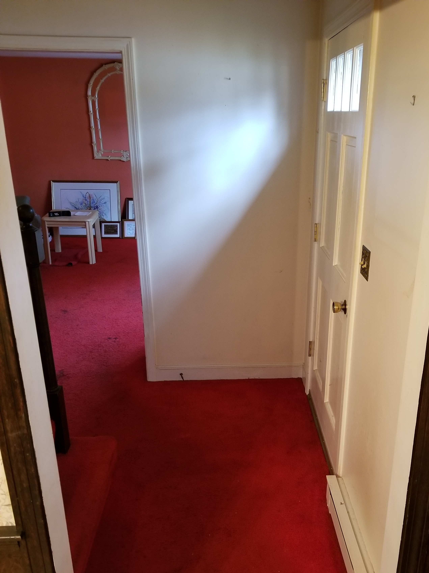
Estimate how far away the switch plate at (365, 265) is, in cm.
193.1
